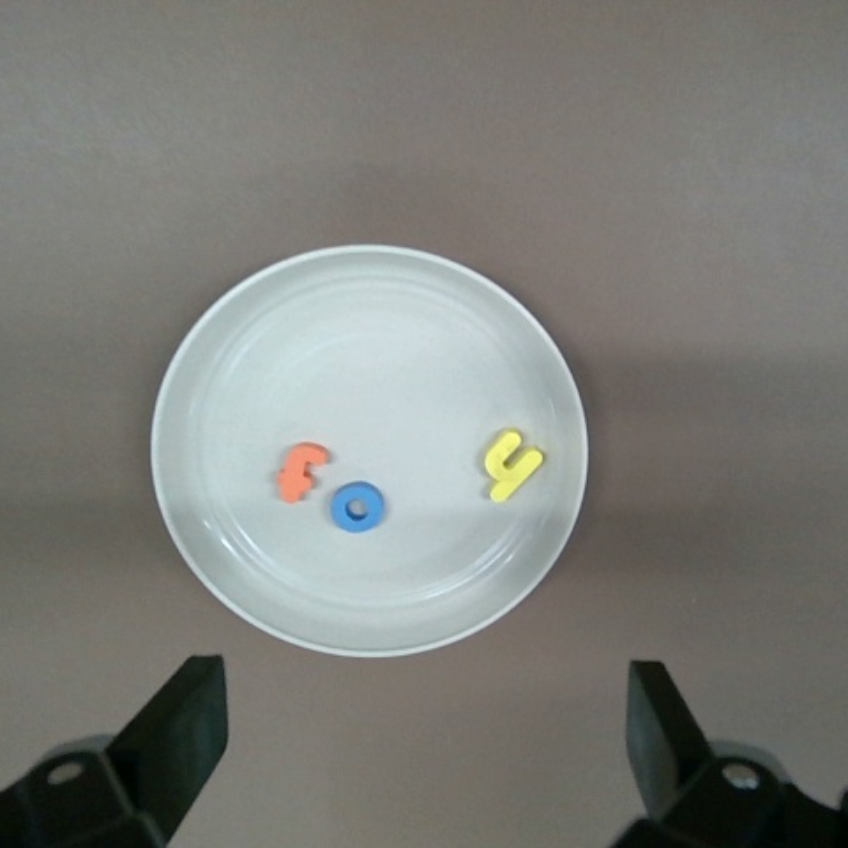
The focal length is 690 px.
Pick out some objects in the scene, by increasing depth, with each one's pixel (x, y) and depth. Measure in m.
- white plate: [322, 433], 0.330 m
- blue letter o: [357, 507], 0.340 m

